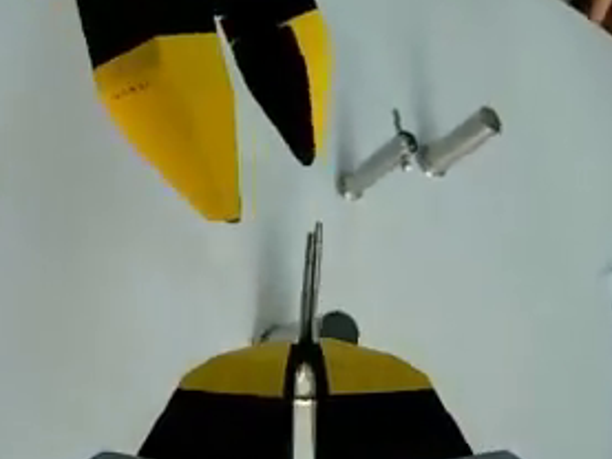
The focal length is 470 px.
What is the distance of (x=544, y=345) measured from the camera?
32.0 cm

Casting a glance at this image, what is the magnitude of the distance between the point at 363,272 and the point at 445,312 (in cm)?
6.5

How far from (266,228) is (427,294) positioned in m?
0.111

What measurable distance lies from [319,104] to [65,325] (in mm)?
149

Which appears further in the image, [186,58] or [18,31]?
[18,31]

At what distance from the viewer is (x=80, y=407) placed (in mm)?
182

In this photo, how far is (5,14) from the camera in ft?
0.700

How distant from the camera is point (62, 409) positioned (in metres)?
0.178

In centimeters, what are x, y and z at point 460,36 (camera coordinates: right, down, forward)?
(15.2, -18.0, 40.6)

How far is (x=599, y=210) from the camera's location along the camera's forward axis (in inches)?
16.52

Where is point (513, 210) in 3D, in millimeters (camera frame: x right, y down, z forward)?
(166, -9, 350)

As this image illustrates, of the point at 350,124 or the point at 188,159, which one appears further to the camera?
the point at 350,124

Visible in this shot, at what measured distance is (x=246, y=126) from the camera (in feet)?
0.874

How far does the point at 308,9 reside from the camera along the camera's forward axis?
0.134 meters

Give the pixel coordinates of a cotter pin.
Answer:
[310, 272]

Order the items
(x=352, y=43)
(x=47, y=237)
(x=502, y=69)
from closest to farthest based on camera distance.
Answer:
1. (x=47, y=237)
2. (x=352, y=43)
3. (x=502, y=69)

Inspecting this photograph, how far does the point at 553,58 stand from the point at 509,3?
8.9cm

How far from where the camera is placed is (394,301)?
0.896ft
